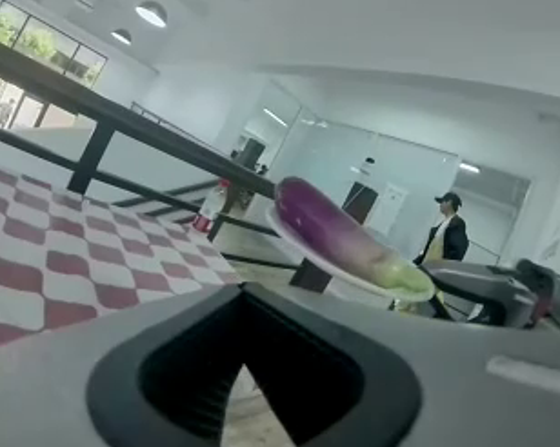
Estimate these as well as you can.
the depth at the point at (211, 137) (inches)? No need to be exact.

It's about 148 inches away.

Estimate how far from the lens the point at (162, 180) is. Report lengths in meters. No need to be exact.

It's about 2.49 meters away.

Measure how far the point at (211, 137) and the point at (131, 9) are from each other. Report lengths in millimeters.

I'd say 3908 millimeters.

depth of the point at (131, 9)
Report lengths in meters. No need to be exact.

That's 4.16 meters.

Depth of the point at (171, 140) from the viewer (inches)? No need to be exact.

35 inches, roughly.

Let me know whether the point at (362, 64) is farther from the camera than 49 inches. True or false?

True

